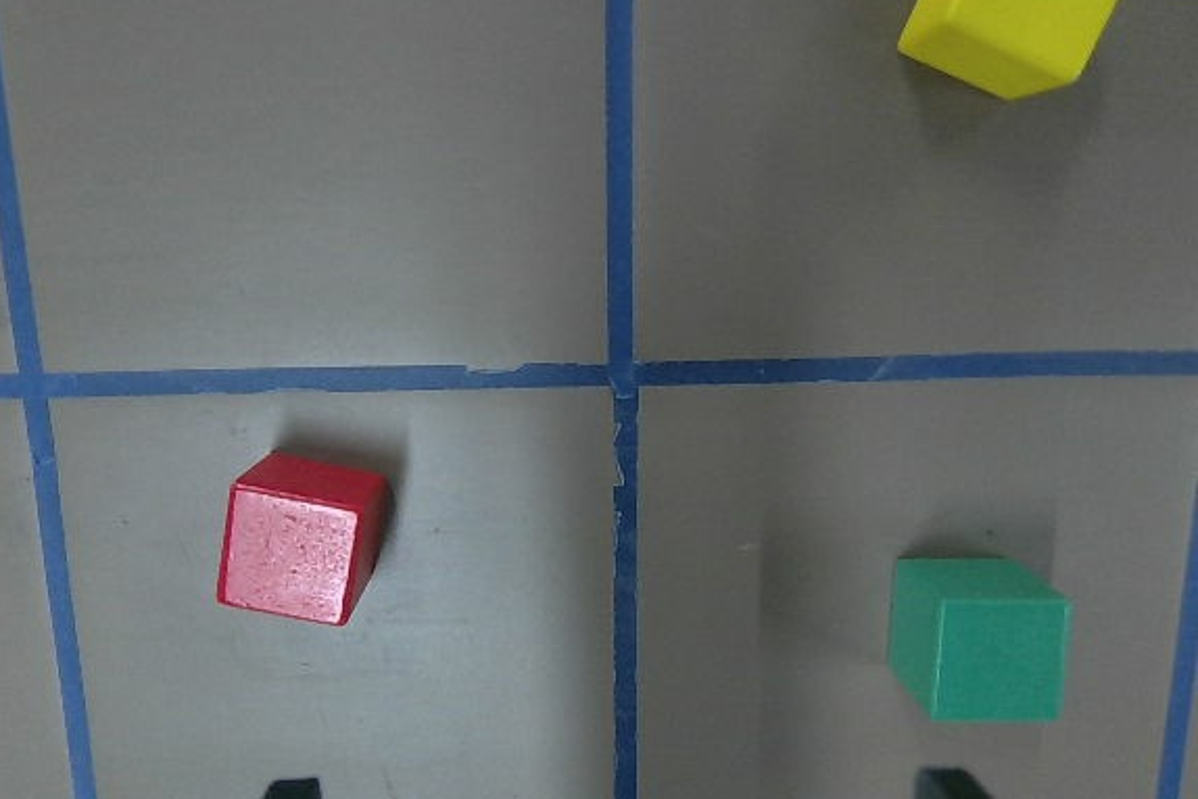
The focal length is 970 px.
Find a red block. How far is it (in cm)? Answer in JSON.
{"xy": [305, 522], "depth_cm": 35.1}
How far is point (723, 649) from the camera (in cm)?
41.5
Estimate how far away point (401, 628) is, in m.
0.41
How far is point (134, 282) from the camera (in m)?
0.38
